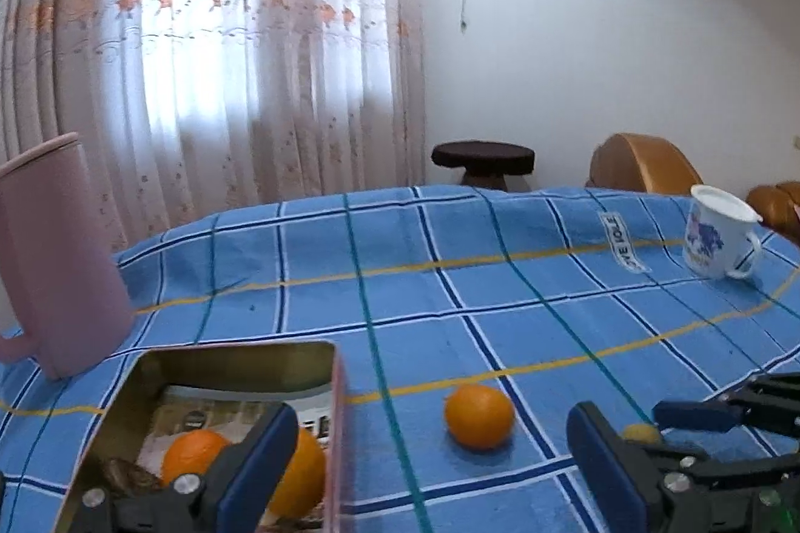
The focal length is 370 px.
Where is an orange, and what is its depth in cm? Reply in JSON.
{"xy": [479, 415], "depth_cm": 18.9}
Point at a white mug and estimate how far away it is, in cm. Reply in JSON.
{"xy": [722, 223], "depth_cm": 32.6}
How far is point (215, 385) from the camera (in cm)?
22.1
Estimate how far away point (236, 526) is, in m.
0.07
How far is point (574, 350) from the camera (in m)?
0.27
